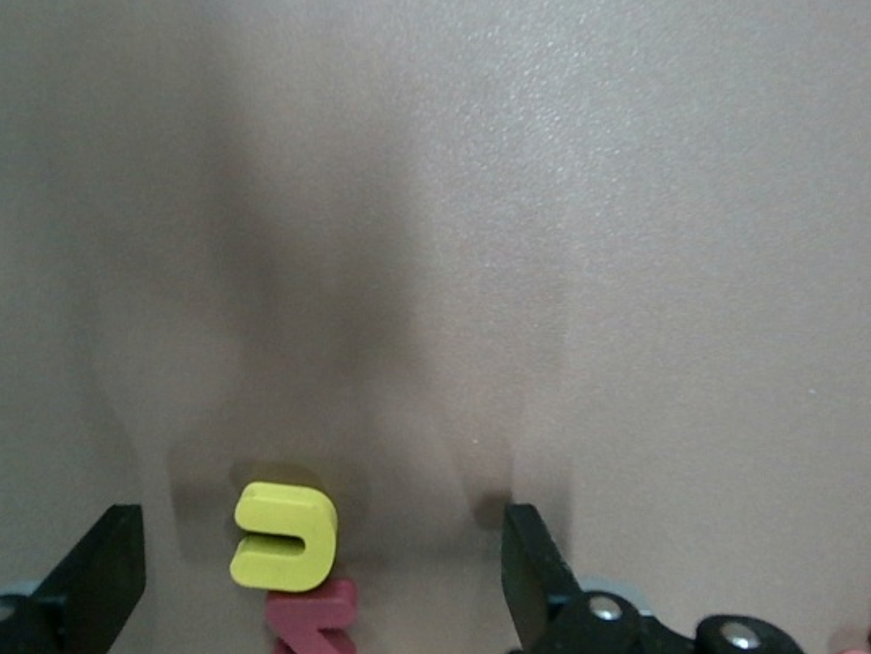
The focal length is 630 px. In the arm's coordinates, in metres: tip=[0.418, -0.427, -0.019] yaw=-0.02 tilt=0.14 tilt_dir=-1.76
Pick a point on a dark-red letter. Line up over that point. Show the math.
Dark-red letter: at (313, 625)
Where the gripper would land: (324, 520)
Error right in the image ≈ -0.002 m
Error up in the image ≈ -0.017 m
Image right, in the arm's axes = (cos(yaw), sin(yaw)) = (cos(-0.02), sin(-0.02)) = (1.000, -0.020)
Image up, in the arm's axes = (-sin(yaw), cos(yaw)) = (0.020, 1.000)
Move = error right × image right + error up × image up = -0.002 × (1.000, -0.020) + (-0.017) × (0.020, 1.000) = (-0.002, -0.017) m
Goal = tip + move = (0.418, -0.427) + (-0.002, -0.017) = (0.416, -0.444) m
Distance to move = √((-0.002)² + (-0.017)²) = 0.017 m
Lined up already (within 0.02 m)? 0.017 < 0.02, so yes
